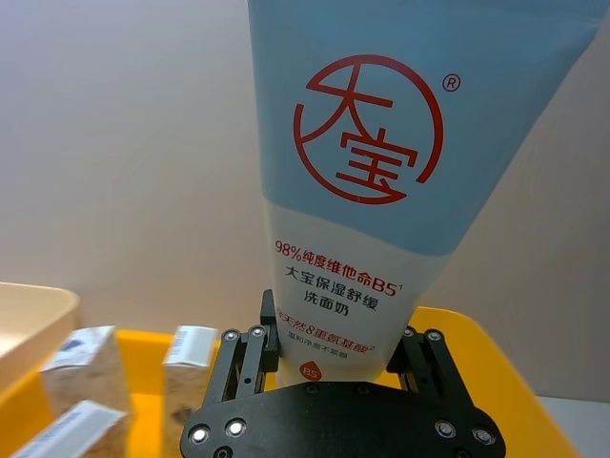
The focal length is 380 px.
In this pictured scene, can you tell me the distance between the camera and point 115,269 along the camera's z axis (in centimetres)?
45.8

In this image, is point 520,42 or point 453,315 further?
point 453,315

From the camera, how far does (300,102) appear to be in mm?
96

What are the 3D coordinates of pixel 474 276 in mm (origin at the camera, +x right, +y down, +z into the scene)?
(191, 53, 425)

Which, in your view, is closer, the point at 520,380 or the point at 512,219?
the point at 520,380

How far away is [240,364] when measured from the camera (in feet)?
0.470

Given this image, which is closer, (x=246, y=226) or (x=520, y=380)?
(x=520, y=380)

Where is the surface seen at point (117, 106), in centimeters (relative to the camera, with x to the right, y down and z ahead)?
(-20.6, -13.4, 40.6)

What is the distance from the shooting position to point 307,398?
0.387ft

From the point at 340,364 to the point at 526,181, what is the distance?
0.351 m

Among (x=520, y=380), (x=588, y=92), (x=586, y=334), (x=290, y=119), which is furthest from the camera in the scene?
(x=586, y=334)

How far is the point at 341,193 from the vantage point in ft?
0.342

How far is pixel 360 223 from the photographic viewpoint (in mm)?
106

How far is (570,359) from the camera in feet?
1.452

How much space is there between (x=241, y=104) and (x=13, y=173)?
0.285 metres

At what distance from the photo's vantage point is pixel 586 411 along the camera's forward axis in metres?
0.439

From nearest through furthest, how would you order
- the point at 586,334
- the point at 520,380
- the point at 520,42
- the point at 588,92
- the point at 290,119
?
the point at 520,42
the point at 290,119
the point at 520,380
the point at 588,92
the point at 586,334

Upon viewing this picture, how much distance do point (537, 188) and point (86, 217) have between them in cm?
51.0

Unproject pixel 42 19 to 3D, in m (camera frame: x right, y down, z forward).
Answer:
(-0.277, -0.220, 0.389)

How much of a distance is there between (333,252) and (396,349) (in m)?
0.060

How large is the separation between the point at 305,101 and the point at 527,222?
393 mm

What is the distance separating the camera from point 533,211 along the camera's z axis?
401 mm
